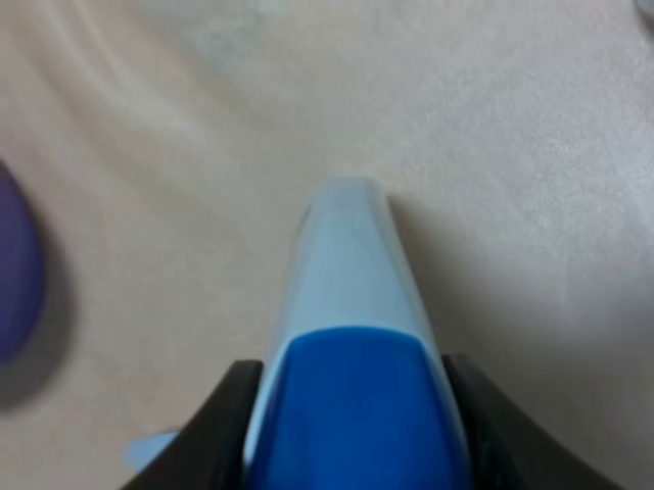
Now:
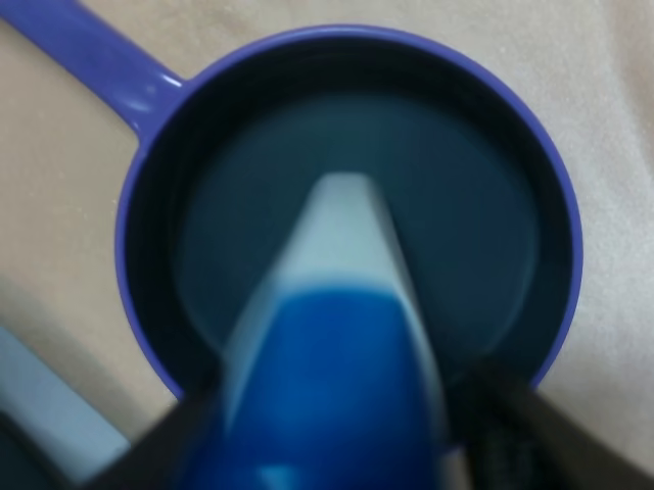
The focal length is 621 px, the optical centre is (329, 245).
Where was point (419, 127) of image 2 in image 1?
out of view
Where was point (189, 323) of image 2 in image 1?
out of view
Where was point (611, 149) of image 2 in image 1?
[54, 141]
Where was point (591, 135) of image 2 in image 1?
[33, 131]
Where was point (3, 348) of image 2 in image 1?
out of view
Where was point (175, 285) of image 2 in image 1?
out of view
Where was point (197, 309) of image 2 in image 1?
out of view
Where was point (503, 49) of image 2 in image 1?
out of view
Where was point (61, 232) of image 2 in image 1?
out of view
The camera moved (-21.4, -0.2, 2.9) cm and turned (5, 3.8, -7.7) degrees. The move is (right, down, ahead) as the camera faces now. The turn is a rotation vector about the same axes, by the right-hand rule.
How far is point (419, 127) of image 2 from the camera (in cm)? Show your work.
In image 1: out of view, so can't triangulate
Depth ≈ 21.4 cm
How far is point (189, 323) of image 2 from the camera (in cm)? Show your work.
In image 1: out of view, so can't triangulate
Depth ≈ 23.5 cm
